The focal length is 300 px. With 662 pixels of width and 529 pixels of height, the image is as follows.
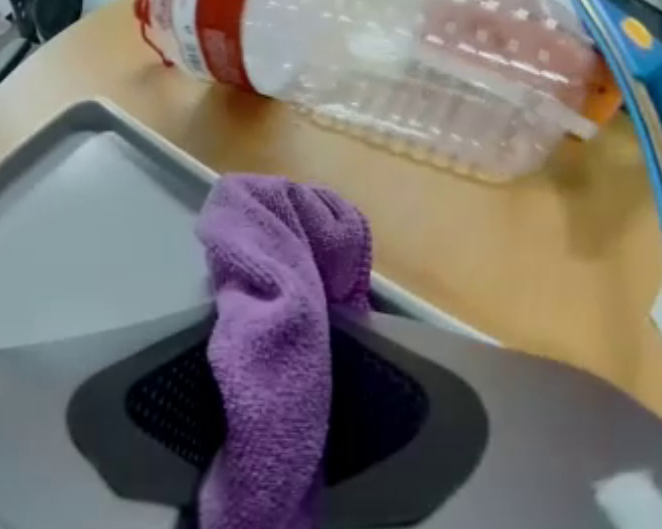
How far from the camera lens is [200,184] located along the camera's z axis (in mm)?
138

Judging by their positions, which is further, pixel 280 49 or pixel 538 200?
pixel 538 200

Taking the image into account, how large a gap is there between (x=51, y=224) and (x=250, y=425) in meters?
0.158

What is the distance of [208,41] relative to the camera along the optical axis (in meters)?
0.138

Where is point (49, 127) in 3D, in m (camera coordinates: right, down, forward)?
(-0.196, -0.080, 0.143)

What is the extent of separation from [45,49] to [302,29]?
16.33 inches

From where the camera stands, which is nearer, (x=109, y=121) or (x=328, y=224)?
(x=328, y=224)

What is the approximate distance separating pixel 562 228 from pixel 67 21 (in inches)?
33.99

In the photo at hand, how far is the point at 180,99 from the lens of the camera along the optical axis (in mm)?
195

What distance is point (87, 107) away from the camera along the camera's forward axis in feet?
0.495

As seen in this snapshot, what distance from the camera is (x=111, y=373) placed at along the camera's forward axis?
6.2 cm

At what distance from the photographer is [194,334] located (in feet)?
0.290

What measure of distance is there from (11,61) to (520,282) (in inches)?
33.65

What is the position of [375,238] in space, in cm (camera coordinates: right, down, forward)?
(2.3, -1.3, 16.2)

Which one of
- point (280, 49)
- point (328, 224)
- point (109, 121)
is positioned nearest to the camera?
point (328, 224)

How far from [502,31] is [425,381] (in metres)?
0.145

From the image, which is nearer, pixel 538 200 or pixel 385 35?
pixel 385 35

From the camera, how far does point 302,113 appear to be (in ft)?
0.625

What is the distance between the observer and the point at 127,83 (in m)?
0.202

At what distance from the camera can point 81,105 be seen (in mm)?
149

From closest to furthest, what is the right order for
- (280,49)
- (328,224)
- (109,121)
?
(328,224) → (280,49) → (109,121)

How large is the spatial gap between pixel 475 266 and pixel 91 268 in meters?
0.196

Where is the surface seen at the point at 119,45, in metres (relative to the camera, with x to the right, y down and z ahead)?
(-0.237, -0.228, 0.225)
